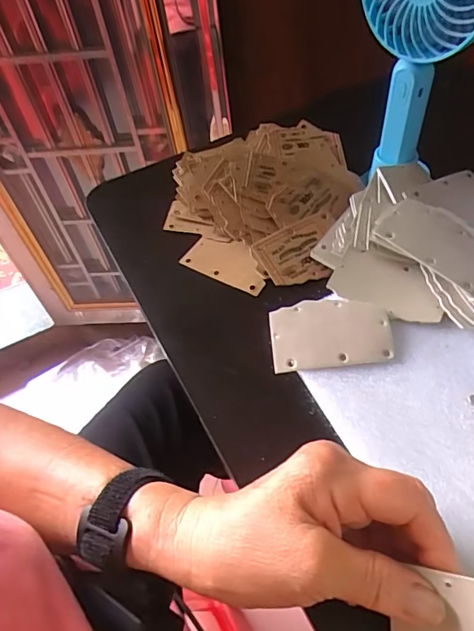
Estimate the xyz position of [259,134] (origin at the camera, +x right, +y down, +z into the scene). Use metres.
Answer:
(0.022, -0.176, 0.448)

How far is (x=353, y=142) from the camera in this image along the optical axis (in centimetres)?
64.0

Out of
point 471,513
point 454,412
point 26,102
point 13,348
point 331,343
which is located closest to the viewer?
point 471,513

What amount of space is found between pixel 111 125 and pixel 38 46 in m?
0.142

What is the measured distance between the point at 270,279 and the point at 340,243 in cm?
6.4

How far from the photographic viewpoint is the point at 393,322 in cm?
33.6

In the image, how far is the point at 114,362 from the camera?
120.3 centimetres

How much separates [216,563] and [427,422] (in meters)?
0.160

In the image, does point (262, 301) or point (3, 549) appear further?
point (262, 301)

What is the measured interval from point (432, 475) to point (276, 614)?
2.421ft

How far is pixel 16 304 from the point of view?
4.159 feet

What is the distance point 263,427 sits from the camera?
30.8cm

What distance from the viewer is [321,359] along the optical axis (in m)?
0.323

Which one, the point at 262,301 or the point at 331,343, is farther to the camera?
the point at 262,301

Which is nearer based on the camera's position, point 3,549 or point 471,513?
point 3,549

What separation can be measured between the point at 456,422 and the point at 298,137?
0.967 ft

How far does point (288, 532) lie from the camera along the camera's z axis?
0.204 metres

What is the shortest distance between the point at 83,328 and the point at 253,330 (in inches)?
36.31

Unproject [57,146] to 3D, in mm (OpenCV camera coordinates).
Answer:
(-300, -283, 777)

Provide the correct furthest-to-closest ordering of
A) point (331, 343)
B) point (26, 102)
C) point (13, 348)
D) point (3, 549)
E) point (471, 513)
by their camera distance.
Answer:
point (13, 348)
point (26, 102)
point (331, 343)
point (471, 513)
point (3, 549)

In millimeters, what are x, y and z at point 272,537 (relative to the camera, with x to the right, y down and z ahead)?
(16, 98, 205)

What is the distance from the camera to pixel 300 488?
0.210m

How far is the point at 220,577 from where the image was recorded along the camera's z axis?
21.0cm
